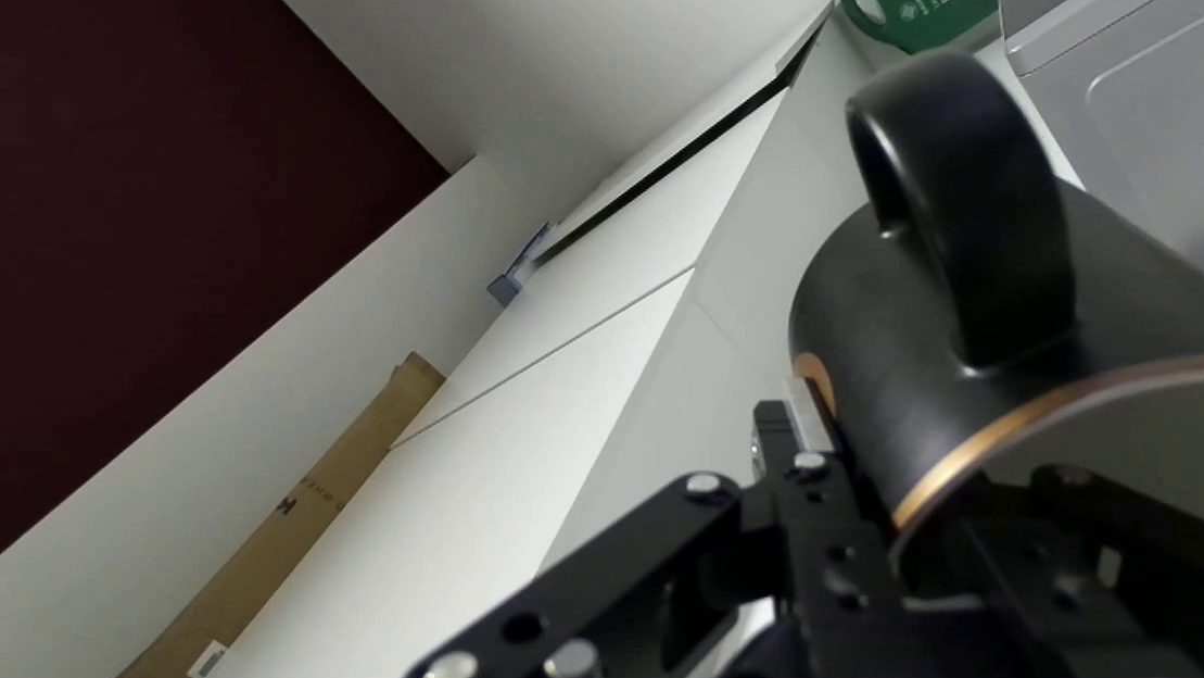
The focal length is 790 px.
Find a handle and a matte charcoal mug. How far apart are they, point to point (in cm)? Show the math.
Handle: at (948, 149), depth ~ 11.4 cm
Matte charcoal mug: at (1015, 341), depth ~ 11.8 cm
Difference across the image ~ 3.0 cm
Depth difference = 11.8 - 11.4 = 0.4 cm
Total distance = sqrt(difference across the image**2 + depth difference**2) = sqrt(3.0**2 + 0.4**2) = 3.0 cm
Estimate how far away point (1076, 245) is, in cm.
13.6
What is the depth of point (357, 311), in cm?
141.5
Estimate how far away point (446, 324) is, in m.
1.521
